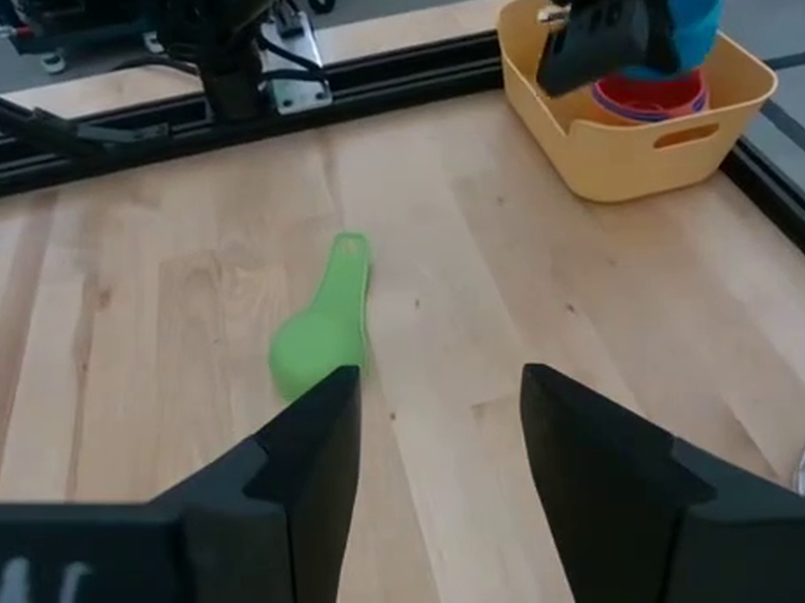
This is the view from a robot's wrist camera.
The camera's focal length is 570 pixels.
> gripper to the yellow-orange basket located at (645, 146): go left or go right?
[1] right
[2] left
1
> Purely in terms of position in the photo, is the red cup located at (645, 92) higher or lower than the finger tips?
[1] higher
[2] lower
1
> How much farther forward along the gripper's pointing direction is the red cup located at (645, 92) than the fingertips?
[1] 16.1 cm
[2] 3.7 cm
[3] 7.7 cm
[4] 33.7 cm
4
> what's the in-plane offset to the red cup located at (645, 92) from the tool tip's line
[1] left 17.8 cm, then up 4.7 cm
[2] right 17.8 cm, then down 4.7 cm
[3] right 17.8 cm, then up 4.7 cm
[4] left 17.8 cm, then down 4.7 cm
3
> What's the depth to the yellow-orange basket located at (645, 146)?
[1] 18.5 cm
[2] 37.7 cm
2
